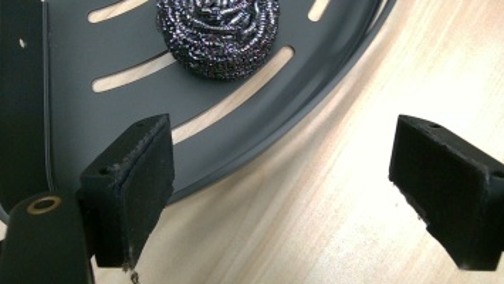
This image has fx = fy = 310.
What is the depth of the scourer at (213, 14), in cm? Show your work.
True size ≈ 5.5 cm
Endpoints: (156, 14), (278, 14)
Size in pixels = 278 − 156 = 122 px
Depth = focal length × true size ÷ size in pixels = 310 × 5.5 ÷ 122 = 14.0 cm
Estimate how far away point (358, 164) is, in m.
0.16
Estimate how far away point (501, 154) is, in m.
0.17
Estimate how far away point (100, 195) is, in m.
0.06
